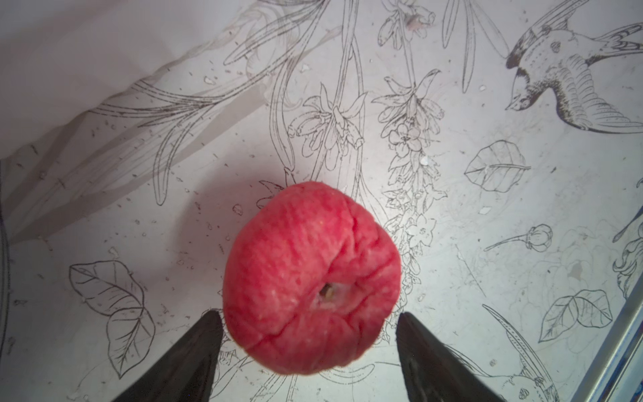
<question>From this photo, how wide is the bare red apple near [311, 278]? Roughly is fine. Answer in a sentence.</question>
<answer>The physical width of the bare red apple near [311, 278] comes out to 6 centimetres.</answer>
<question>Quick one: depth of the bare red apple near [311, 278]? Roughly is fine. Answer in a sentence.</question>
<answer>In this image, the depth of the bare red apple near [311, 278] is roughly 8 centimetres.</answer>
